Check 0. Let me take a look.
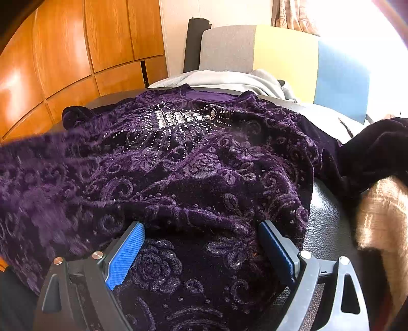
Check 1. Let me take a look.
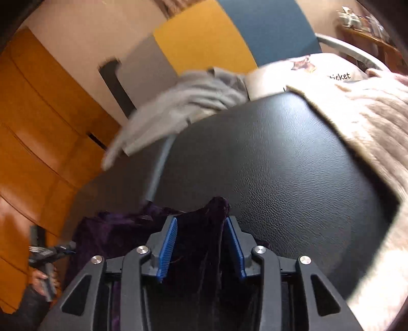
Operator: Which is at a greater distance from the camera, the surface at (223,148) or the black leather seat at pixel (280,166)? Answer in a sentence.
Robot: The surface at (223,148) is further away.
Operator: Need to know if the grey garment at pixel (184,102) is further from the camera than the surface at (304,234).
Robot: Yes.
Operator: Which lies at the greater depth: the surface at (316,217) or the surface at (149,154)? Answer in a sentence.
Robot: I think the surface at (149,154).
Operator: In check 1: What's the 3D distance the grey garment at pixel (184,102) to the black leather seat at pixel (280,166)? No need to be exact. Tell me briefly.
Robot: About 53 cm, straight-line.
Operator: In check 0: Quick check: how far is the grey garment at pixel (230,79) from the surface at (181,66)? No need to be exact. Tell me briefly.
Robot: About 84 cm apart.
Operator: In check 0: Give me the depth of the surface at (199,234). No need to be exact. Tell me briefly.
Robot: About 11 cm from the camera.
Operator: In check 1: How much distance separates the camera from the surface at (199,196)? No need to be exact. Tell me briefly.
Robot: About 22 cm from the camera.
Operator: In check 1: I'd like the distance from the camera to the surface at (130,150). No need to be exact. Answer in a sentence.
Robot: It's roughly 69 cm from the lens.
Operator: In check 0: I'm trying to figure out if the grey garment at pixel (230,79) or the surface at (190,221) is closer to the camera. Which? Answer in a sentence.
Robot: The surface at (190,221) is nearer the lens.
